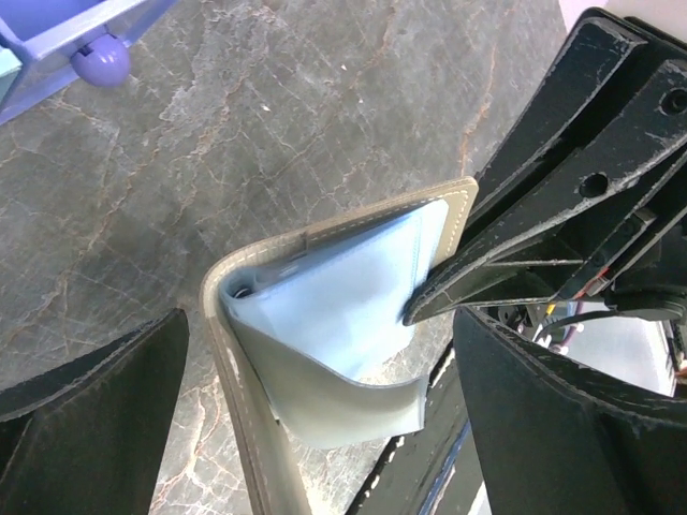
[request] How far is the spot at pixel [177, 479] beyond the spot at pixel [114, 383] as seen from the camera? Use centimeters.
[reply] Just about 11.8 centimeters.
[request] What depth would a depth sensor at the camera report for the spot at pixel [342, 330]? Use centimeters.
[reply] 15.5 centimeters or so.
[request] Could you check which is nearer to the camera, the spot at pixel [383, 412] or the spot at pixel [610, 116]?
[reply] Closer: the spot at pixel [383, 412]
[request] The spot at pixel [342, 330] to the spot at pixel [383, 412], how far? Use centimeters.
[reply] Around 3.2 centimeters, point to point.
[request] is the spot at pixel [301, 44] nearer to camera compared to the spot at pixel [127, 362]
Yes or no?
[reply] no
